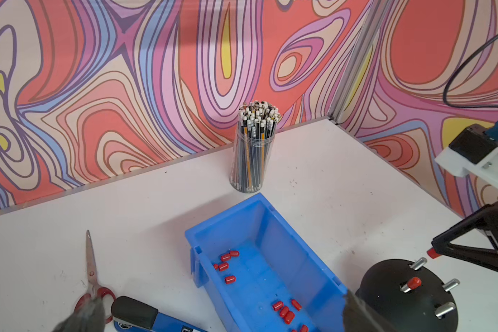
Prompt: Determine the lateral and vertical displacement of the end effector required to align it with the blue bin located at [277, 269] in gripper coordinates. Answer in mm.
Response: right: 107 / down: 262

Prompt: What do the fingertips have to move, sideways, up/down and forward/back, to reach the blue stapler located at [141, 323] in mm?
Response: left: 108 / down: 231 / forward: 145

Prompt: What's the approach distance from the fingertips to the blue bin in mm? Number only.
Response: 262

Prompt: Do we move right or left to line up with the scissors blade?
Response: left

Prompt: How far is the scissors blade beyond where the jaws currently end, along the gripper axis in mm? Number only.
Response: 250

